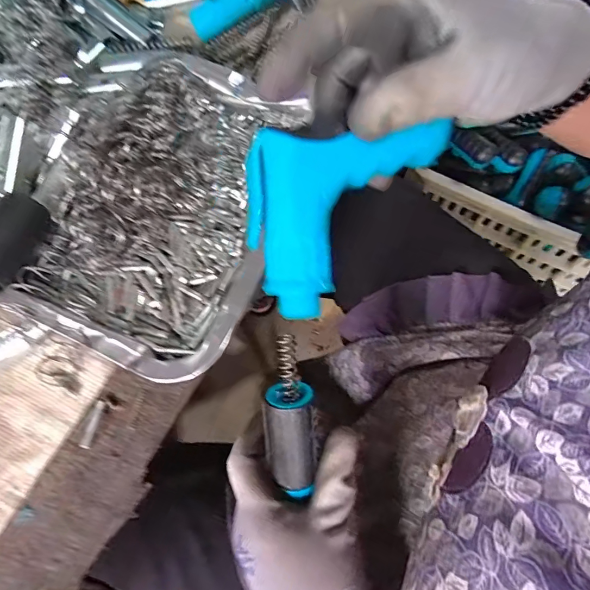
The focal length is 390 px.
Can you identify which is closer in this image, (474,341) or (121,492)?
(121,492)

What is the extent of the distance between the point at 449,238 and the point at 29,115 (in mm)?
435

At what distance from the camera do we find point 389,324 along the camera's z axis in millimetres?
441

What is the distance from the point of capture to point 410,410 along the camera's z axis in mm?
334

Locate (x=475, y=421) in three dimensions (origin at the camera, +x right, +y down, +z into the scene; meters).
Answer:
(0.101, 0.071, 0.219)

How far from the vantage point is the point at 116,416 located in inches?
10.14

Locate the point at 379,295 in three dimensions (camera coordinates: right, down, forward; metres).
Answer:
(0.094, 0.000, 0.437)

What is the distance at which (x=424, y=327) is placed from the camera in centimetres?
41.1

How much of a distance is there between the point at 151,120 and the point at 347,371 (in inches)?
12.83

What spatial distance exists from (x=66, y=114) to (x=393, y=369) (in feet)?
1.19

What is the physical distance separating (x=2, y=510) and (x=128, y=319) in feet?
0.44

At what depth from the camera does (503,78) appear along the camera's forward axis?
0.564 feet

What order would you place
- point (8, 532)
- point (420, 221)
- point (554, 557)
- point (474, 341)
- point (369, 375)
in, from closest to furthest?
point (554, 557), point (8, 532), point (474, 341), point (369, 375), point (420, 221)

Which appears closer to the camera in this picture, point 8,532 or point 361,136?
point 361,136

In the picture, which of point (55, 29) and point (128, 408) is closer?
point (128, 408)

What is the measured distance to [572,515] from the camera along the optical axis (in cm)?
16.2

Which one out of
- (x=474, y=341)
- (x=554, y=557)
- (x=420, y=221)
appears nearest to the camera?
(x=554, y=557)

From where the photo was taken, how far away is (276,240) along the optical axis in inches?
7.17

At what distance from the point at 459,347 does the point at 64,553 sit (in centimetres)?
32.8

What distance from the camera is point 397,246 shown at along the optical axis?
499 mm

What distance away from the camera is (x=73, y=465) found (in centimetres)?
24.7

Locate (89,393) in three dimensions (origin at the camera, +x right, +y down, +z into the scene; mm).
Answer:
(-139, 67, 264)

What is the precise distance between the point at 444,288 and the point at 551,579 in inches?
10.84
